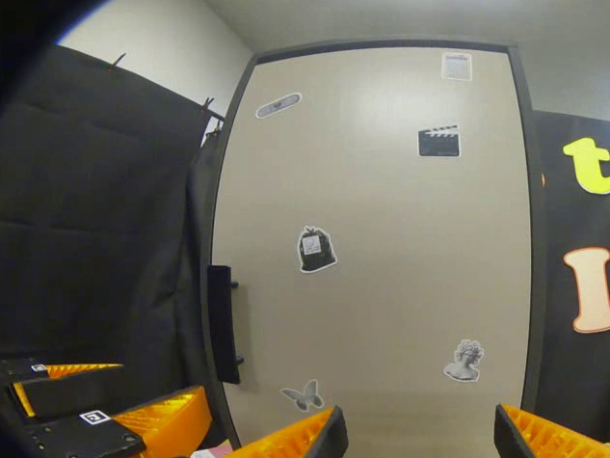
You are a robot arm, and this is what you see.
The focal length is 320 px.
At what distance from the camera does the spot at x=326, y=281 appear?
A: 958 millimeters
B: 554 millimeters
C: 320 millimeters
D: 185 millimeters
C
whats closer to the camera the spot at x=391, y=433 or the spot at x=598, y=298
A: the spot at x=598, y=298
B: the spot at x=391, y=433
B
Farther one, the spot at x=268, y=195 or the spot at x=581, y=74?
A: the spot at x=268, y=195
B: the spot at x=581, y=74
B
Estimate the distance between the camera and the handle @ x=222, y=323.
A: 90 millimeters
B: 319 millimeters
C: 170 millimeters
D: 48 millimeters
B
